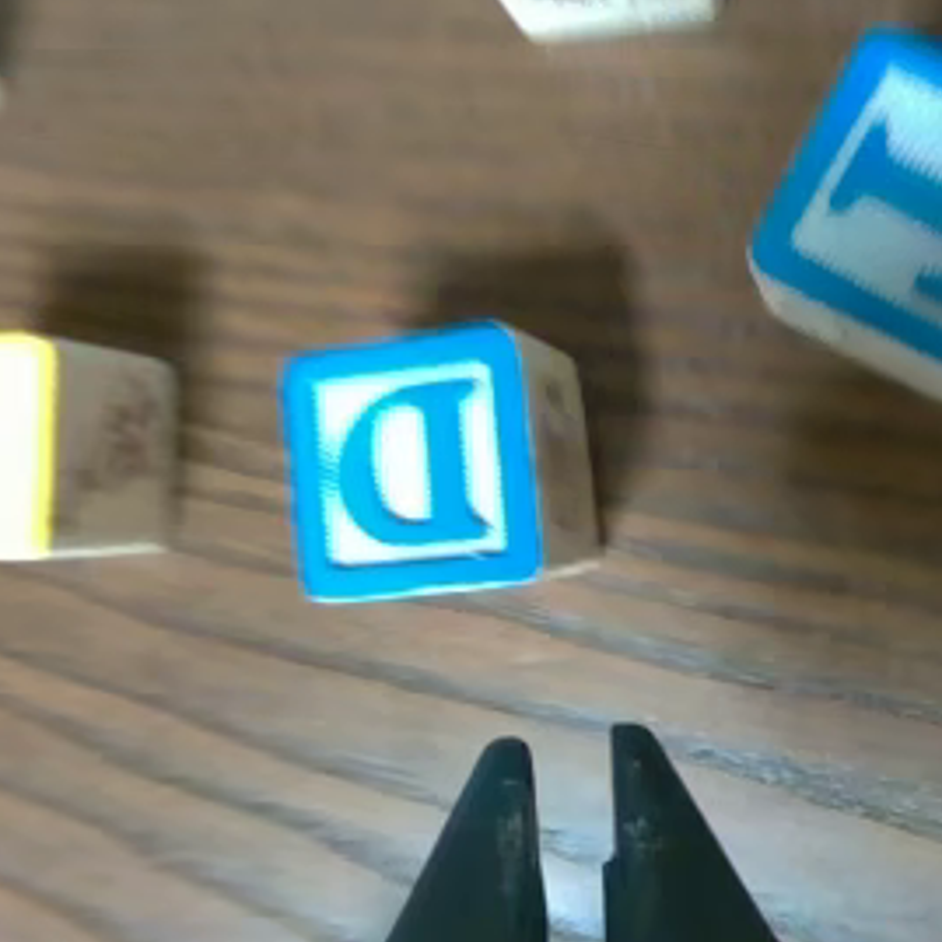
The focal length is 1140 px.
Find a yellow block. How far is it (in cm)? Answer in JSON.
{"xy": [5, 446], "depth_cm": 15.1}
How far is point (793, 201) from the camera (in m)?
0.126
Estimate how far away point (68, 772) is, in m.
0.180
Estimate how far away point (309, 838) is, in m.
0.168
